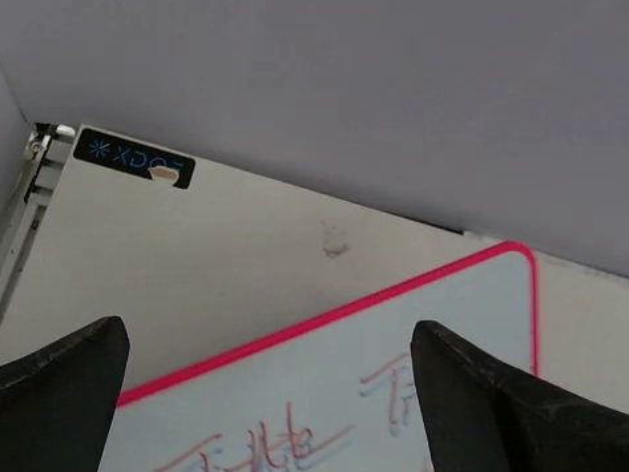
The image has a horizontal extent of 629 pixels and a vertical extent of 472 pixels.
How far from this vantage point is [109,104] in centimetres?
46.5

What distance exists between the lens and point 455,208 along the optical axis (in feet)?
1.777

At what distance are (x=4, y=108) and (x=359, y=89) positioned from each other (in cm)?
31.1

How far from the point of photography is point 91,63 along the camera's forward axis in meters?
0.419

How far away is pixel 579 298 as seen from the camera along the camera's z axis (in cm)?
58.3

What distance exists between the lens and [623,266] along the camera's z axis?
1.946 feet

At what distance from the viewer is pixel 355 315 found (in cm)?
28.8

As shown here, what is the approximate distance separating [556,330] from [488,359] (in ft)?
1.655

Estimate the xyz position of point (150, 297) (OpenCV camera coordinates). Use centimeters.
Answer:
(-14.6, 5.5, 45.5)

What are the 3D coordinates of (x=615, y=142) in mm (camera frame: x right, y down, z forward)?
(229, -70, 414)

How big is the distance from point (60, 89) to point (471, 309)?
0.386 metres

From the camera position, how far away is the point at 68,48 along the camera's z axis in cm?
40.6

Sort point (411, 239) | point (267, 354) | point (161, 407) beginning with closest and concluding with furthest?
1. point (161, 407)
2. point (267, 354)
3. point (411, 239)

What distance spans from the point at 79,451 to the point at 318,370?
184 mm

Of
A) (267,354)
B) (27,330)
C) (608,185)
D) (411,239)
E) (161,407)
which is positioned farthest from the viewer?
(411,239)

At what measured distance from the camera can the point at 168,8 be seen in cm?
35.9

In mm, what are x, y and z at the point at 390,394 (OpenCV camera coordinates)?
(46, 96, 312)

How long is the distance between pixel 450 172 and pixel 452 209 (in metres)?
0.069

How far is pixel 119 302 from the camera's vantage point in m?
0.445

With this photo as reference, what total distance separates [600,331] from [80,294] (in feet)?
1.749

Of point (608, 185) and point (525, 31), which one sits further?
point (608, 185)

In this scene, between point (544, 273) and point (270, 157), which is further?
point (544, 273)

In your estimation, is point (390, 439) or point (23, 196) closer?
point (390, 439)
